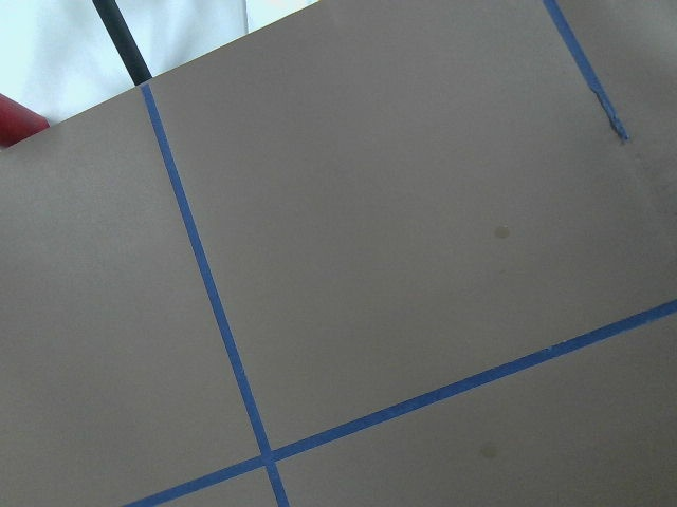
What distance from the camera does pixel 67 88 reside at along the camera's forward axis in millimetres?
651

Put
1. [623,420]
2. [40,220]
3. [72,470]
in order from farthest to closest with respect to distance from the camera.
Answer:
1. [40,220]
2. [72,470]
3. [623,420]

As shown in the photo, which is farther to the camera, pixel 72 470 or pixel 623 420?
pixel 72 470

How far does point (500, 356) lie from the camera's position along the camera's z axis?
1.410 feet

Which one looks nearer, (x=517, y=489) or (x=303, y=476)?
(x=517, y=489)

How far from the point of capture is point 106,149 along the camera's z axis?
519mm

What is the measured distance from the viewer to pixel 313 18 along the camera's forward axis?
0.502 meters

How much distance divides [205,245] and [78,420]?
213 mm

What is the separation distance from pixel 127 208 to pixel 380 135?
0.268 meters

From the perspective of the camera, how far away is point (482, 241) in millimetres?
445

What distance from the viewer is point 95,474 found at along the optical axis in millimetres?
473

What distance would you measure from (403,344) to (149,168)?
31.3 cm

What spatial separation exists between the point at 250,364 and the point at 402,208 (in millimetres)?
205

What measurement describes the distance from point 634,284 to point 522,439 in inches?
6.45

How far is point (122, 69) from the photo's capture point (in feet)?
2.112

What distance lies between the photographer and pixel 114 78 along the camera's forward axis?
2.109ft

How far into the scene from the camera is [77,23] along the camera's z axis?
2.182 feet

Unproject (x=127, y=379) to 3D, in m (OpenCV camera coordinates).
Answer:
(-0.207, 0.121, 0.481)

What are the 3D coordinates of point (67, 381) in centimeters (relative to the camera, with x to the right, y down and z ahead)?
(-27.1, 12.6, 49.0)

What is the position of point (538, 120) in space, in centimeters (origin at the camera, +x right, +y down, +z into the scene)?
(18.4, -12.5, 45.2)

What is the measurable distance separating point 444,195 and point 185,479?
35.8cm

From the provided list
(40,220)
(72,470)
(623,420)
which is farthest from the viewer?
(40,220)
